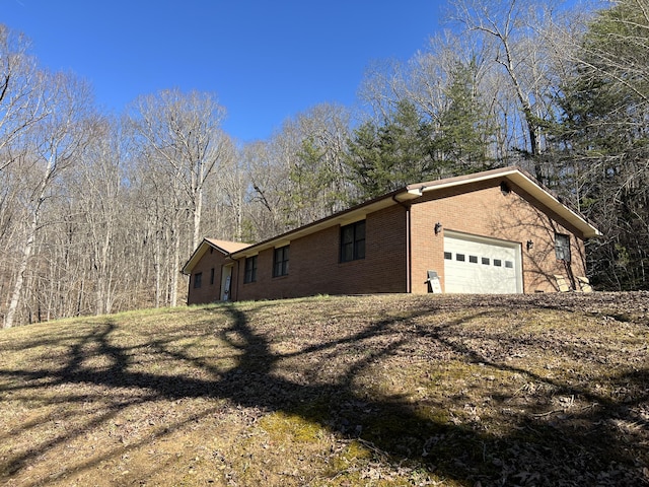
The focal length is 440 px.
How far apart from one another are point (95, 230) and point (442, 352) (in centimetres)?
2918

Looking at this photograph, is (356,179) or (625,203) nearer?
(625,203)

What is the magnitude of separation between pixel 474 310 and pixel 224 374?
4210 mm

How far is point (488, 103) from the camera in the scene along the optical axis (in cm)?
2759

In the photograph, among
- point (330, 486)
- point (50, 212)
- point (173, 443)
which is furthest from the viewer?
point (50, 212)

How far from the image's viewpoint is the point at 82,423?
192 inches

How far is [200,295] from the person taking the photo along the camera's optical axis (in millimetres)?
26594

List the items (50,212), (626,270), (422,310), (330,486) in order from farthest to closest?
(50,212)
(626,270)
(422,310)
(330,486)

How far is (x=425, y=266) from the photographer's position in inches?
494

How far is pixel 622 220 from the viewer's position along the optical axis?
18109 mm

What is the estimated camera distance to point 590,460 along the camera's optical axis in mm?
2980

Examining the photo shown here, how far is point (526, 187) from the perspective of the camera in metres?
15.8

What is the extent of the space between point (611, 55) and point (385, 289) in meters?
9.73

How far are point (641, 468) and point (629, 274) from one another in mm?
18299

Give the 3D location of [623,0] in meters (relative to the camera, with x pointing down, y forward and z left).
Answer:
(-7.65, 13.76, -9.41)

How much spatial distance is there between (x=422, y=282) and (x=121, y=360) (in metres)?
8.04

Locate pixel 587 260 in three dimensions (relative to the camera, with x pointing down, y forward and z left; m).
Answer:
(0.75, 19.45, -11.72)

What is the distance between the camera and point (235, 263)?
22.8 metres

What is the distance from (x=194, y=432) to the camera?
424 centimetres

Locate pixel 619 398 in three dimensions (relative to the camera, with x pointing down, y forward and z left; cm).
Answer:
(132, 371, -251)

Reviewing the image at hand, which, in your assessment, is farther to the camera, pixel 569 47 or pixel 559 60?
pixel 559 60

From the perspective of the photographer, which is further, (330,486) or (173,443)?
(173,443)

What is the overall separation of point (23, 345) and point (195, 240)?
18.8 m
